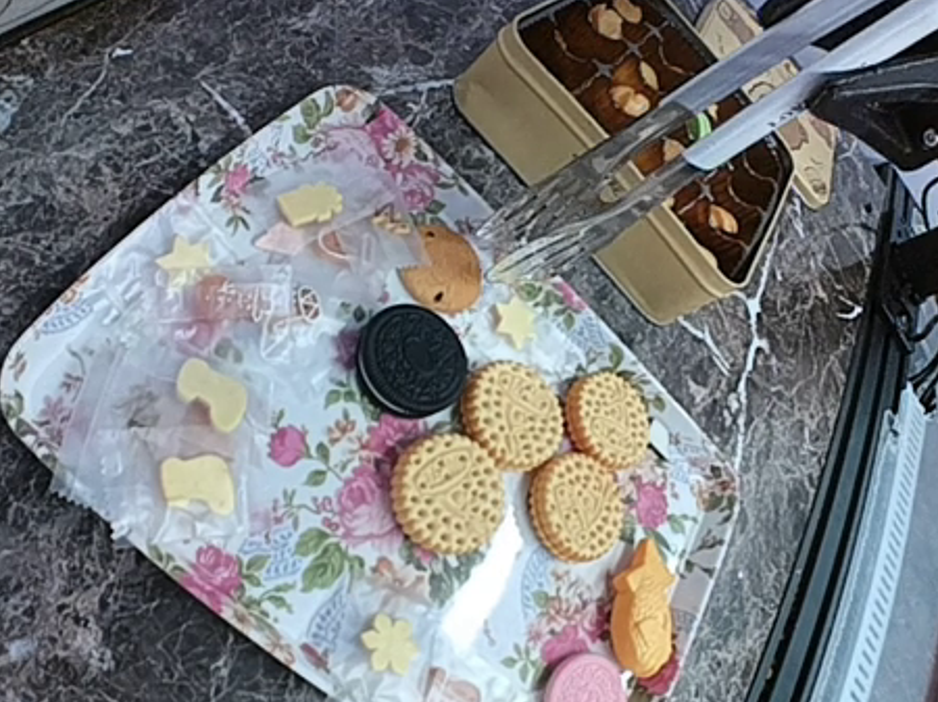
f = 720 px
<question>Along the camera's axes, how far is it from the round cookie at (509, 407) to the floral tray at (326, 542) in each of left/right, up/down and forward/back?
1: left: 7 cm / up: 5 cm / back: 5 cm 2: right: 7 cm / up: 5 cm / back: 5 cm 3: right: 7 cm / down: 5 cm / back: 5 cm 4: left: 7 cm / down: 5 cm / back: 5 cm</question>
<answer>4</answer>
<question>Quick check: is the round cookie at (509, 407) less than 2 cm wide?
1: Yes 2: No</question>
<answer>2</answer>
